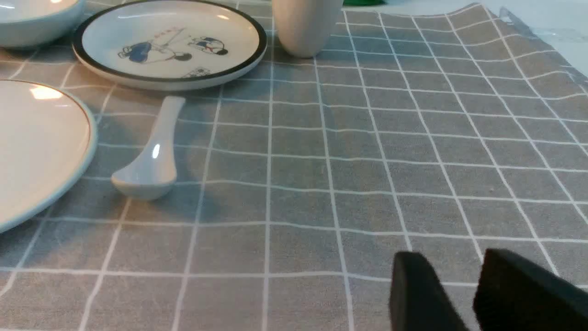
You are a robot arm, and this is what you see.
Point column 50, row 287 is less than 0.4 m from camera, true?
yes

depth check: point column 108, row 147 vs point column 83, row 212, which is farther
point column 108, row 147

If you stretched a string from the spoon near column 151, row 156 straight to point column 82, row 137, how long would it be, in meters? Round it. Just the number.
0.06

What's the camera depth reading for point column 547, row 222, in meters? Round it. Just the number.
0.32

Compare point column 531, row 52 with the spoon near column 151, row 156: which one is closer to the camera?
spoon near column 151, row 156

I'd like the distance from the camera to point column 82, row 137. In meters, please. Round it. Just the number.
0.31

